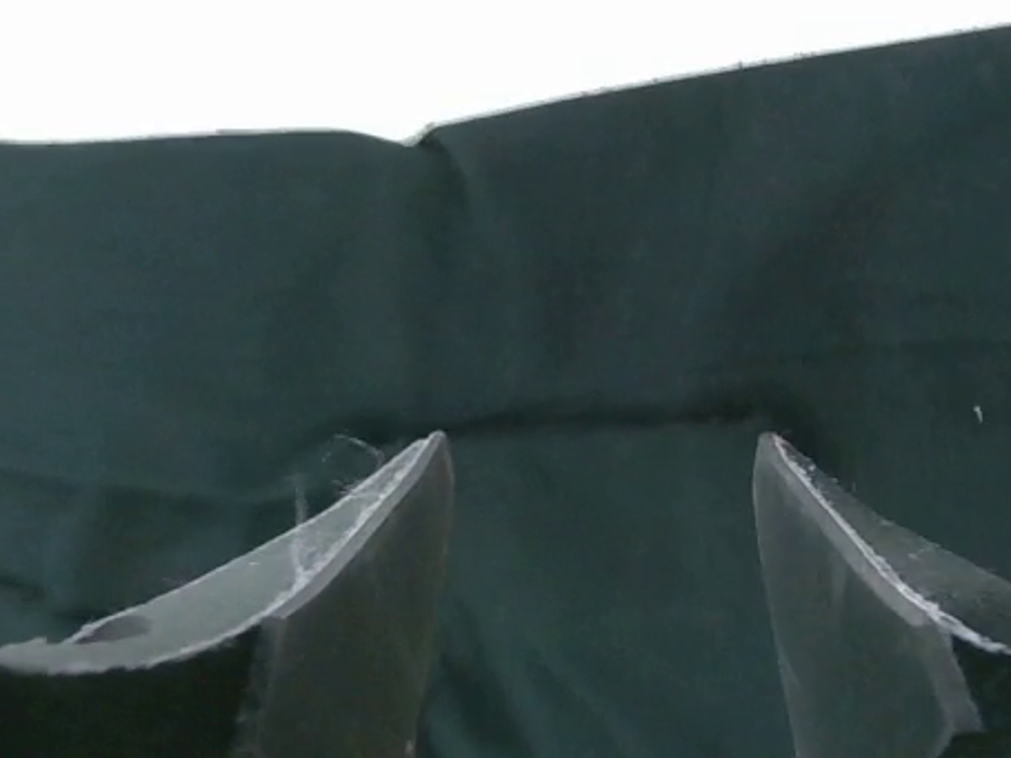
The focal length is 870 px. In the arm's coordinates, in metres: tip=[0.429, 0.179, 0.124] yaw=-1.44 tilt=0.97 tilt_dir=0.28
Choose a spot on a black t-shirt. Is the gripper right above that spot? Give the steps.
Black t-shirt: pixel (794, 230)
Where the gripper would land: (679, 445)
Error right in the picture ≈ 0.034 m
Error up in the picture ≈ 0.059 m
Picture right, in the arm's axes = (cos(yaw), sin(yaw)) = (cos(-1.44), sin(-1.44)) = (0.130, -0.991)
Picture up, in the arm's axes = (-sin(yaw), cos(yaw)) = (0.991, 0.130)
Move = error right × picture right + error up × picture up = 0.034 × (0.130, -0.991) + 0.059 × (0.991, 0.130) = (0.063, -0.026) m
Goal = tip + move = (0.429, 0.179) + (0.063, -0.026) = (0.492, 0.153) m
Distance to move = √(0.063² + (-0.026)²) = 0.068 m
Lined up (within 0.02 m)? 0.068 ≥ 0.02, so no
